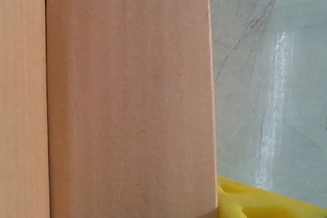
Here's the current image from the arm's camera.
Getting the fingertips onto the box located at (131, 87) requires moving 0.0 centimetres to the right, 4.0 centimetres up and 0.6 centimetres back.
